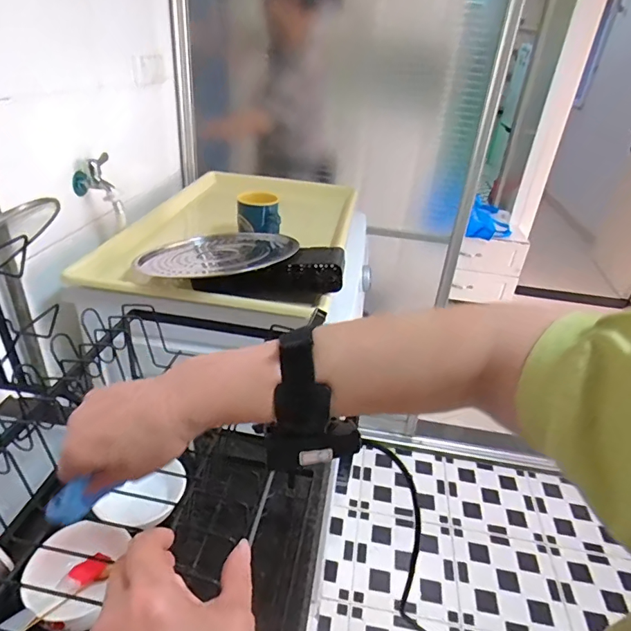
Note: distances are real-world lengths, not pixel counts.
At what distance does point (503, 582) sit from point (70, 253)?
152.8 centimetres

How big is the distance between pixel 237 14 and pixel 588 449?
186.5 cm

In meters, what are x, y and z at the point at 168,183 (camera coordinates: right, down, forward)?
(-0.433, -0.388, 1.358)

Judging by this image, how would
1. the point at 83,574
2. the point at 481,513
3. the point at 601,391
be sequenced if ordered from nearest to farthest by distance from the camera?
the point at 601,391
the point at 83,574
the point at 481,513

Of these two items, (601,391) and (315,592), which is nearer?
(601,391)

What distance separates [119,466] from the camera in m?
0.309

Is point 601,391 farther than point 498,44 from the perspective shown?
No

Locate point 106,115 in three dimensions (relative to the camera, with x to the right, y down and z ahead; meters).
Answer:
(-0.463, -0.444, 1.022)

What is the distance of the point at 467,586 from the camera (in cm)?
139.7

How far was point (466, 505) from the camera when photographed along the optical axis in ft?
5.410

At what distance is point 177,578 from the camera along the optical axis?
241 mm

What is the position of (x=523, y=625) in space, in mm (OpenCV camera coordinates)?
(590, 879, 1308)

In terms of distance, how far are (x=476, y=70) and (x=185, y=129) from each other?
87.2 cm

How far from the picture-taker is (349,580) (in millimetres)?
1359

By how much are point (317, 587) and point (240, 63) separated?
1830mm

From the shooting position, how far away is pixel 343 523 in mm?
1554

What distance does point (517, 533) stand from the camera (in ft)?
5.091

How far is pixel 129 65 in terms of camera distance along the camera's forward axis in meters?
1.073

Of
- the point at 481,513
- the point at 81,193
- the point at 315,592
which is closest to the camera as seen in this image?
the point at 81,193

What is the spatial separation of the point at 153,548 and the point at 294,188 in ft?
3.774

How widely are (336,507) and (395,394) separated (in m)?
1.439

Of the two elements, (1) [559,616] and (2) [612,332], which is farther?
(1) [559,616]

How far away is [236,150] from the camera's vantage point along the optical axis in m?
1.846
